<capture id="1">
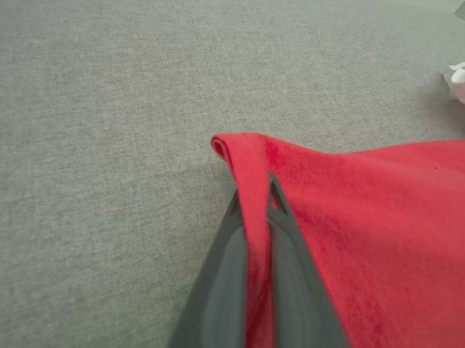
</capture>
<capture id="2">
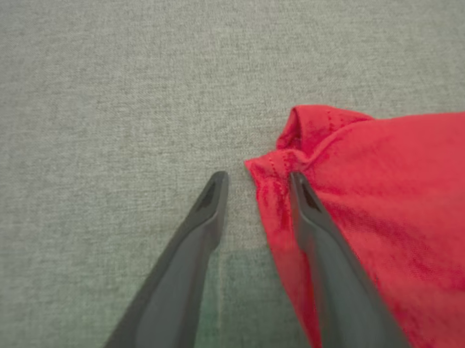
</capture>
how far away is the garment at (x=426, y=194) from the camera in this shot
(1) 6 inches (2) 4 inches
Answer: (2) 4 inches
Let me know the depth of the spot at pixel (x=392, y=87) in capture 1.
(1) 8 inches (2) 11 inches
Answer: (1) 8 inches
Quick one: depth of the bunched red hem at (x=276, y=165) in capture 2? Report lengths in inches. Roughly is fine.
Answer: 4 inches
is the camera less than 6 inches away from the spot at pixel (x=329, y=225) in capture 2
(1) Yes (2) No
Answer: (1) Yes
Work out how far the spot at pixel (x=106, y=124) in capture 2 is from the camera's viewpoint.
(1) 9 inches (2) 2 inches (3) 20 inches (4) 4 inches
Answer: (4) 4 inches
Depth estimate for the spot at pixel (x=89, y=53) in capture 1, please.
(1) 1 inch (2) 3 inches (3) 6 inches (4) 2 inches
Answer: (3) 6 inches
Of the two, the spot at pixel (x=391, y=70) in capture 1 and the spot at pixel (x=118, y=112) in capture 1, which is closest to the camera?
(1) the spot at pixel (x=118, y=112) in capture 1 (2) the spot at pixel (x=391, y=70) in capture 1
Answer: (1) the spot at pixel (x=118, y=112) in capture 1
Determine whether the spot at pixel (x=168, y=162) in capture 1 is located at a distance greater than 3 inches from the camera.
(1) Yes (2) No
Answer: (1) Yes
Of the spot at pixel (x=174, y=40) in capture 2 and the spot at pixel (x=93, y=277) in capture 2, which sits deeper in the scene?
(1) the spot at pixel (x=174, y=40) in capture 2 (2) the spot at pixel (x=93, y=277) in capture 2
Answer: (1) the spot at pixel (x=174, y=40) in capture 2
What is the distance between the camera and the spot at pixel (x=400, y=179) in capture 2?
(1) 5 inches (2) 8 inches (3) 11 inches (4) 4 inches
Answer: (4) 4 inches
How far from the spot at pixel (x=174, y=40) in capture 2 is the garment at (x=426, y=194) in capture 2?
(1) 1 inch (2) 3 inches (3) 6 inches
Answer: (3) 6 inches
